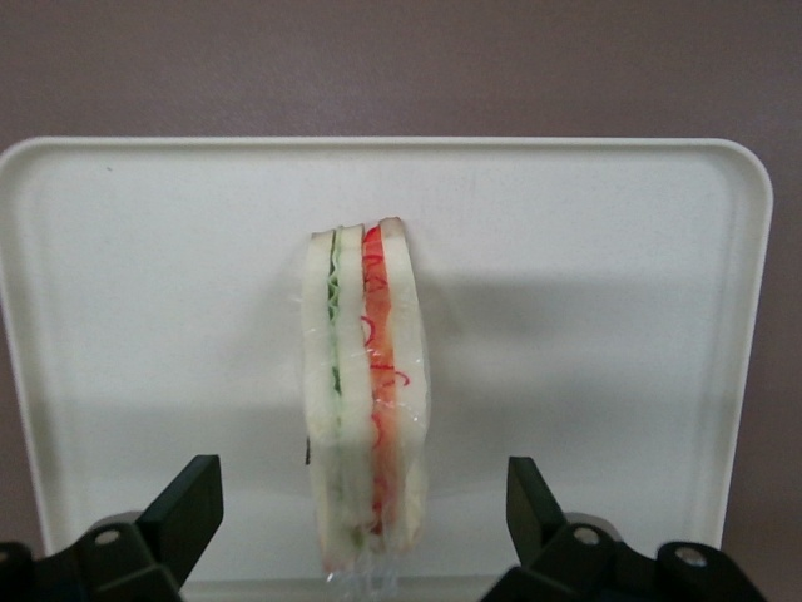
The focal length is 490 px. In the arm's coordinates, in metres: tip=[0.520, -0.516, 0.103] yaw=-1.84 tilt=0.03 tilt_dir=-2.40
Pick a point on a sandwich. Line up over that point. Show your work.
Sandwich: at (367, 390)
Where the gripper would land: (370, 443)
Gap right in the image ≈ -0.001 m
Gap up in the image ≈ 0.017 m
Image right, in the arm's axes = (cos(yaw), sin(yaw)) = (cos(-1.84), sin(-1.84)) = (-0.266, -0.964)
Image up, in the arm's axes = (-sin(yaw), cos(yaw)) = (0.964, -0.266)
Move = gap right × image right + gap up × image up = -0.001 × (-0.266, -0.964) + 0.017 × (0.964, -0.266) = (0.017, -0.004) m
Goal = tip + move = (0.520, -0.516) + (0.017, -0.004) = (0.537, -0.520) m
Length of the move = √(0.017² + (-0.004)²) = 0.017 m
Lined up before the move (within 0.02 m)? 0.017 < 0.02, so yes
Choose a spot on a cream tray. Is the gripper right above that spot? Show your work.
Cream tray: at (602, 315)
Where the gripper would land: (370, 443)
Gap right in the image ≈ 0.121 m
Gap up in the image ≈ 0.029 m
Image right, in the arm's axes = (cos(yaw), sin(yaw)) = (cos(-1.84), sin(-1.84)) = (-0.266, -0.964)
Image up, in the arm's axes = (-sin(yaw), cos(yaw)) = (0.964, -0.266)
Move = gap right × image right + gap up × image up = 0.121 × (-0.266, -0.964) + 0.029 × (0.964, -0.266) = (-0.004, -0.124) m
Goal = tip + move = (0.520, -0.516) + (-0.004, -0.124) = (0.516, -0.640) m
Length of the move = √((-0.004)² + (-0.124)²) = 0.124 m
Lined up (within 0.02 m)? 0.124 ≥ 0.02, so no
